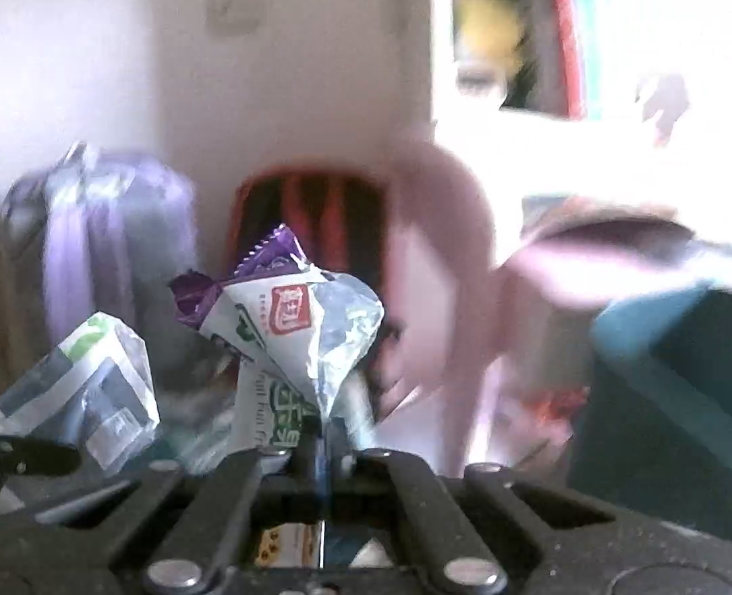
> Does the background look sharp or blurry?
Blurry
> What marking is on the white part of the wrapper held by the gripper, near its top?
A red square logo
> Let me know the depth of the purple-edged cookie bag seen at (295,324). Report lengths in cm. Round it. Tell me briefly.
About 14 cm from the camera.
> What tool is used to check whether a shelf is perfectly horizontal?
A spirit level
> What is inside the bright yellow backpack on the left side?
The backpack on the left is purple and grey, not yellow, and its contents can't be seen.
